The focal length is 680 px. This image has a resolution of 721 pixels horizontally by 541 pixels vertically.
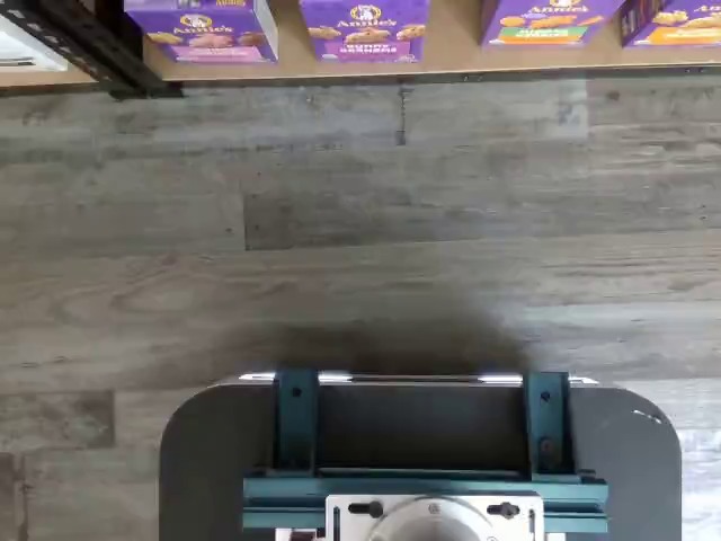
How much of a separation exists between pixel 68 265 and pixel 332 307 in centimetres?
39.4

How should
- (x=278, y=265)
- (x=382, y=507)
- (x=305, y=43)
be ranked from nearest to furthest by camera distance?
(x=382, y=507) → (x=305, y=43) → (x=278, y=265)

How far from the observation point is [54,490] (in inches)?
39.40

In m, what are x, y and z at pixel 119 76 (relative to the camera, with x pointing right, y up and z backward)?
(-0.331, 0.273, -0.905)

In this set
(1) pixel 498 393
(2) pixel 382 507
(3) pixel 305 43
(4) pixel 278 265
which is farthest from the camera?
(4) pixel 278 265

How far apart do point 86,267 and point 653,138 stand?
84.6 centimetres

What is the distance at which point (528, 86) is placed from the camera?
98.8 centimetres

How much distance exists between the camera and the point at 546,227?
3.225 feet

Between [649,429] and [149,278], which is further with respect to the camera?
[149,278]

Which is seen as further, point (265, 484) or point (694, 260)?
point (694, 260)

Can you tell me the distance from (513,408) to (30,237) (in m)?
0.750

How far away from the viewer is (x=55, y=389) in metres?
1.002

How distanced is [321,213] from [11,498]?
61.7 cm

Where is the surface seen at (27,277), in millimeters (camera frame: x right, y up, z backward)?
(-503, 7, -1004)

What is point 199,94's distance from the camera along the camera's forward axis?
1001mm

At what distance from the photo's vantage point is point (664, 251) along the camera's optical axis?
0.980 m

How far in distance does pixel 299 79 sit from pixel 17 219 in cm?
46.2

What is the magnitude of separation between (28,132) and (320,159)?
0.432 metres

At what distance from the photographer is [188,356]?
3.271ft

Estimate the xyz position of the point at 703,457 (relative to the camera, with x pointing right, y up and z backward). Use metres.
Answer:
(0.477, -0.249, -0.979)

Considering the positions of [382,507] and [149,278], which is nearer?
[382,507]

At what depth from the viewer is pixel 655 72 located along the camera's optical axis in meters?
0.987

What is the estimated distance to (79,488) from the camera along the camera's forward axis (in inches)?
39.37
